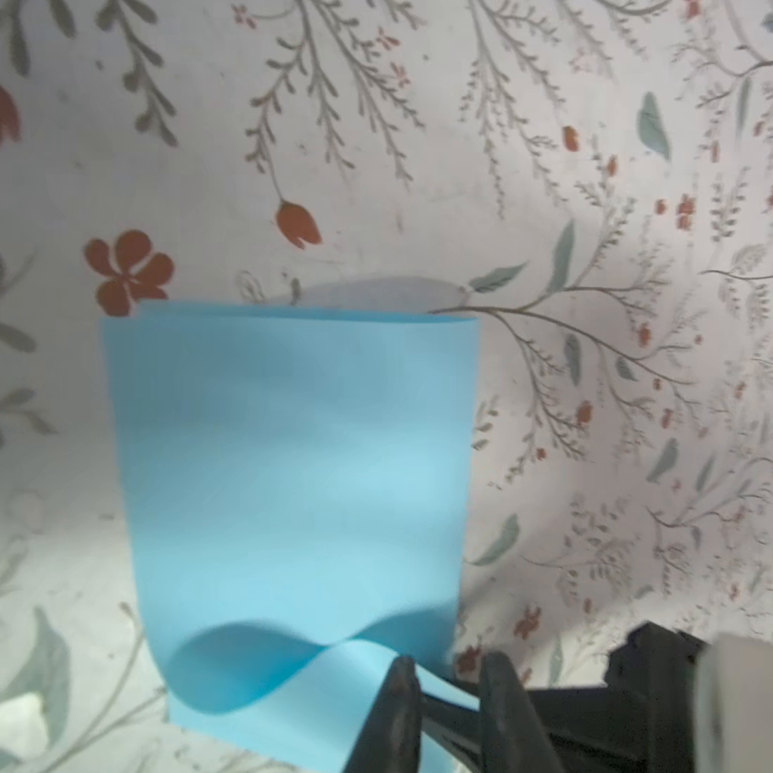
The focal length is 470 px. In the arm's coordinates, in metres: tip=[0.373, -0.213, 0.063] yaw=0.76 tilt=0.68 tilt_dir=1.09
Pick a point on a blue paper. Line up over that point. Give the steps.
Blue paper: pixel (295, 417)
Going straight down, the gripper lands at: (321, 545)
Error right in the picture ~ -0.005 m
Error up in the picture ~ 0.039 m
Picture right, in the arm's axes = (cos(yaw), sin(yaw)) = (cos(0.76), sin(0.76)) = (0.725, 0.689)
Picture up, in the arm's axes = (-sin(yaw), cos(yaw)) = (-0.689, 0.725)
Move = error right * picture right + error up * picture up = -0.005 * (0.725, 0.689) + 0.039 * (-0.689, 0.725) = (-0.030, 0.025) m
Goal = tip + move = (0.373, -0.213) + (-0.030, 0.025) = (0.343, -0.188) m
Length of the move = sqrt((-0.030)**2 + 0.025**2) = 0.039 m
Lined up before moving (within 0.02 m)? 0.039 >= 0.02, so no
